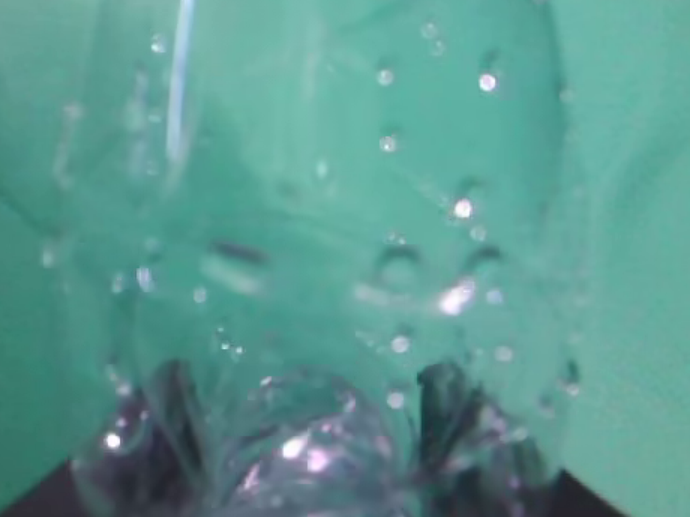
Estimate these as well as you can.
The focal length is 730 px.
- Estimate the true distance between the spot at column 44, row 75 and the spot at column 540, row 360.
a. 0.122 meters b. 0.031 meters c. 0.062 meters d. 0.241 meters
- d. 0.241 meters
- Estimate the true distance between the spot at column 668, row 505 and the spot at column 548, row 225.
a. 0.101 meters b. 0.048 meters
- a. 0.101 meters
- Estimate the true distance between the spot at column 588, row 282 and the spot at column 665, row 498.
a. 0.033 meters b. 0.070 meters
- b. 0.070 meters
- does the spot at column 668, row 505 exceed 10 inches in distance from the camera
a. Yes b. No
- b. No
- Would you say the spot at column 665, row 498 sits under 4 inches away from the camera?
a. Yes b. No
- b. No
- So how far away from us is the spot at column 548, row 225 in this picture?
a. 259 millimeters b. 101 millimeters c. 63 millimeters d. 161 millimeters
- a. 259 millimeters
